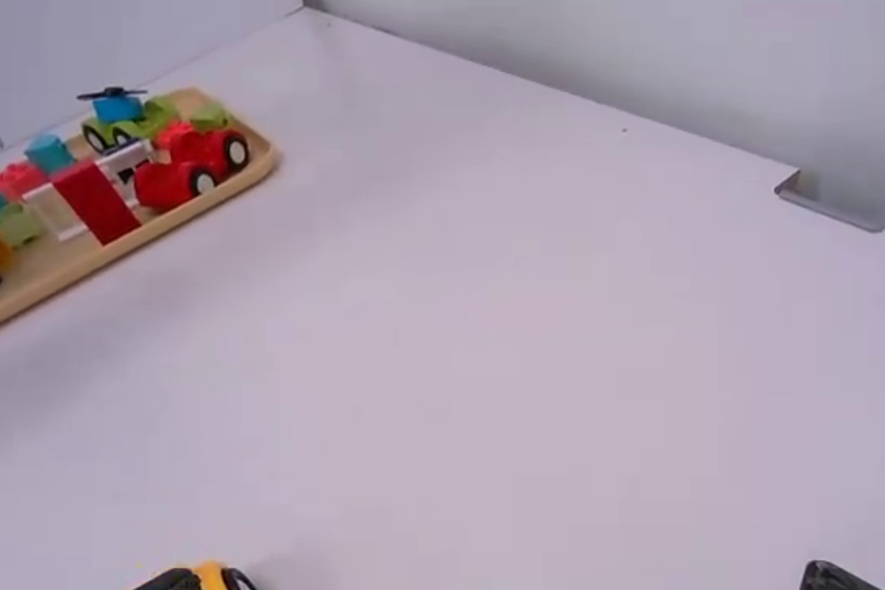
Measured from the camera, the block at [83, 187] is 0.43 metres away.
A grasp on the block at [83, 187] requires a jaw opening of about 0.03 metres.
